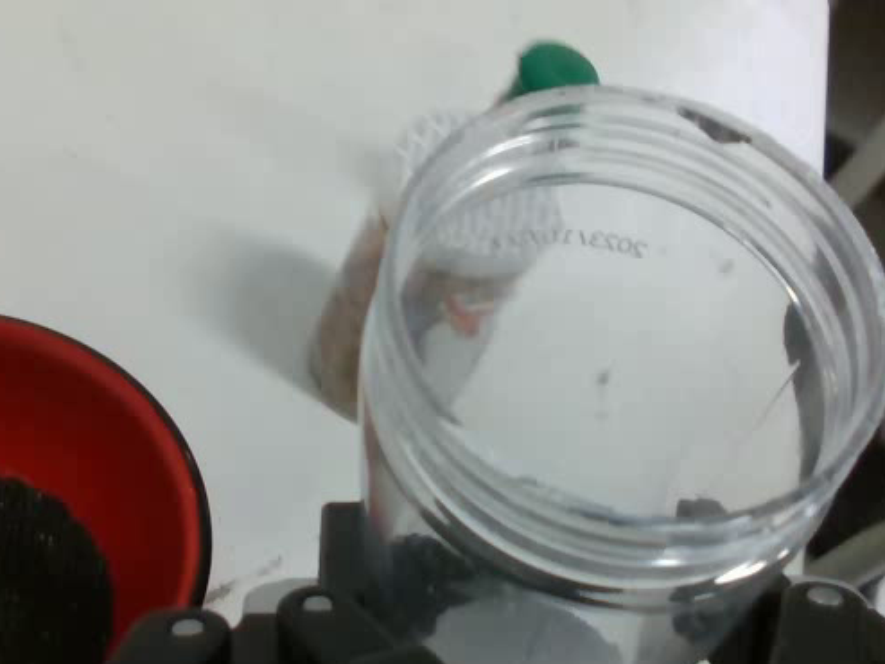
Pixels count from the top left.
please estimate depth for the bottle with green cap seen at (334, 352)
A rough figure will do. Approximately 44 cm
